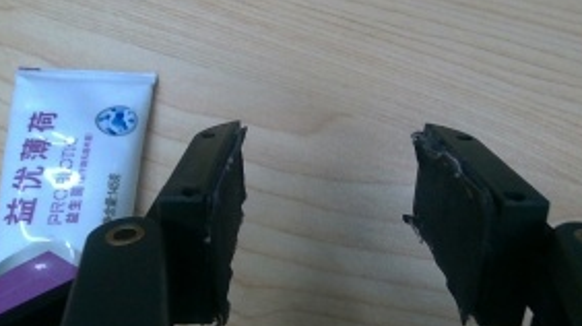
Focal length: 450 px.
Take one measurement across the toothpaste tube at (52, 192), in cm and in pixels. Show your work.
Real size ≈ 3.7 cm
Opposite edges: (1, 185), (132, 204)
Apparent size = √((132 - 1)² + (204 - 185)²) = 132 px
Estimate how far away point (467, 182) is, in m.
0.08
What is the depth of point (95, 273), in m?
0.06
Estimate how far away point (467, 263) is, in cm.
7.9
